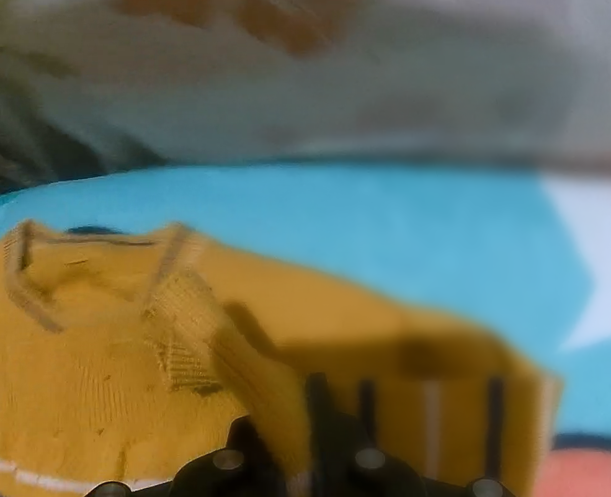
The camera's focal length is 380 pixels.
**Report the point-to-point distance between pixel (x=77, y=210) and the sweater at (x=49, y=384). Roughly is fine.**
12 cm

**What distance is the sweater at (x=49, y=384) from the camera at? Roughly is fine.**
16 cm

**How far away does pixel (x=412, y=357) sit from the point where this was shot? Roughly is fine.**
14 cm

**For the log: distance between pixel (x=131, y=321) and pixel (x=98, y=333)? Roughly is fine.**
2 cm

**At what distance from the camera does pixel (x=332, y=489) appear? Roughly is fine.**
7 cm

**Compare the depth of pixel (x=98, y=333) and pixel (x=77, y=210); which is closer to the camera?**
pixel (x=98, y=333)

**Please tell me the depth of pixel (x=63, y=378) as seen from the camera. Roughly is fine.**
16 cm

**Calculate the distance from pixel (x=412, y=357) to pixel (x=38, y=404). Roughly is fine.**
19 cm

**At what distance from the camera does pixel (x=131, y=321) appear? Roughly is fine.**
16 cm

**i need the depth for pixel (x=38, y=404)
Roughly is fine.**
15 cm

